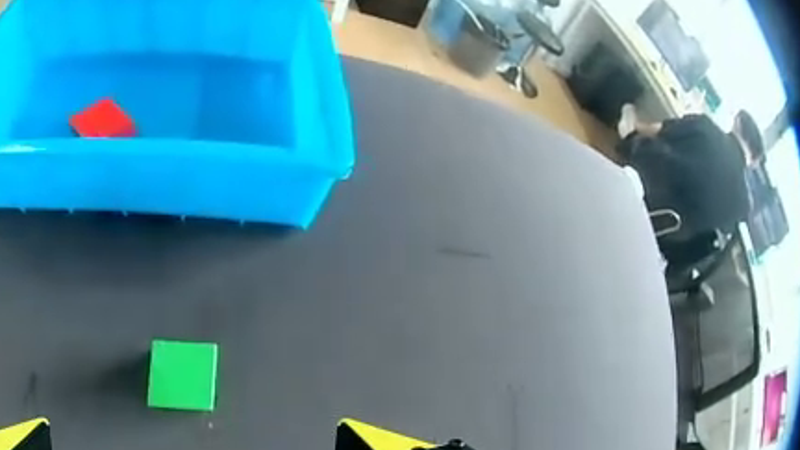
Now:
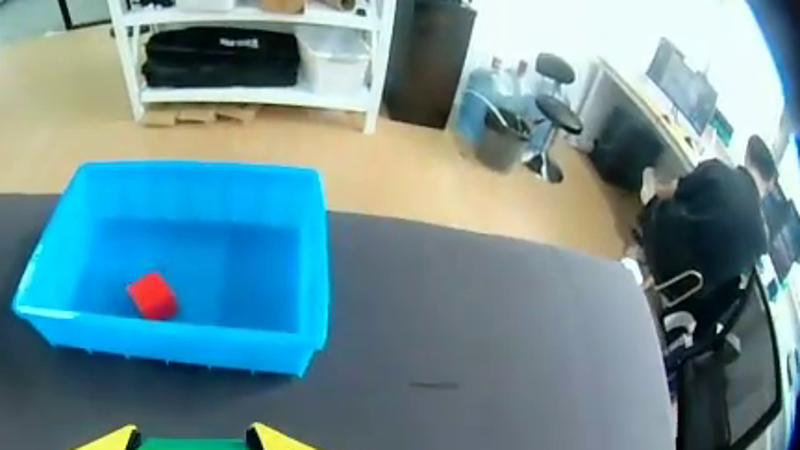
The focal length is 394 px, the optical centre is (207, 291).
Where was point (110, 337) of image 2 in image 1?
[46, 178]
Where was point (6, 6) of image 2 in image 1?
out of view
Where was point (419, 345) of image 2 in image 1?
[440, 203]
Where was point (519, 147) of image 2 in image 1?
[495, 55]
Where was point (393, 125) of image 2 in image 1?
[362, 17]
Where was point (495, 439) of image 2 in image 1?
[528, 325]
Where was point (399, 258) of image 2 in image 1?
[406, 106]
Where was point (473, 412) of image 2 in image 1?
[504, 289]
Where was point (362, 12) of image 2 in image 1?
out of view
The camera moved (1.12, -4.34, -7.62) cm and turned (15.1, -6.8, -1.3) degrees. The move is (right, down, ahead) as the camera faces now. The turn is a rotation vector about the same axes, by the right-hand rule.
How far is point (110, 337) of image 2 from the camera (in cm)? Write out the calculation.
In image 1: (46, 178)
Lens distortion: too large to triangulate
Depth by eye ≈ 28.3 cm
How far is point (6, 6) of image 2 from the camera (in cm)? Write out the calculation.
In image 1: out of view, so can't triangulate
Depth by eye ≈ 261.7 cm
